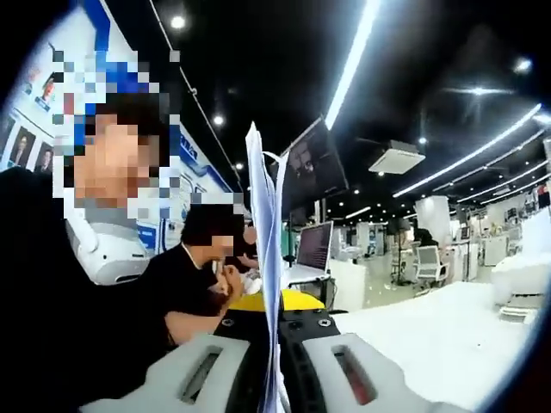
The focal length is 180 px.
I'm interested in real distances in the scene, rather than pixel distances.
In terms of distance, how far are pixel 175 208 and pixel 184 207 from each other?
253 millimetres

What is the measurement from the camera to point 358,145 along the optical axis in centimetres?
300.8

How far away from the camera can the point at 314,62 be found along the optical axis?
154.2 centimetres

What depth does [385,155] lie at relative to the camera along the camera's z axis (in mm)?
2651

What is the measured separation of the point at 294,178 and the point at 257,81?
172.1 cm

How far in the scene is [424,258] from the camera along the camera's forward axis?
2154 millimetres

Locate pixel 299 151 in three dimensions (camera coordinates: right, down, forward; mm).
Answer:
(123, -306, 928)

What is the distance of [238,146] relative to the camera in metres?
3.420

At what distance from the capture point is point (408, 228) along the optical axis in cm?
377.8

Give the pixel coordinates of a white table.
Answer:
[448, 336]

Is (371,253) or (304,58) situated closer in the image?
(304,58)

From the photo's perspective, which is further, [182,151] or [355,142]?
[355,142]

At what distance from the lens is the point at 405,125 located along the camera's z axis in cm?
220.4

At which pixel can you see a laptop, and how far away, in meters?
(313, 246), 0.903 meters

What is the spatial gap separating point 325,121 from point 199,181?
255.6 cm

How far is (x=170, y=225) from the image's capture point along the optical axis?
1.940 meters

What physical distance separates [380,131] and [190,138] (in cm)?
309.7

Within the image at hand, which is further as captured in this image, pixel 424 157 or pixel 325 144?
pixel 424 157

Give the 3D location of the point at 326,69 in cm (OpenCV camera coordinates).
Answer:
(60.1, -166.2, 161.5)
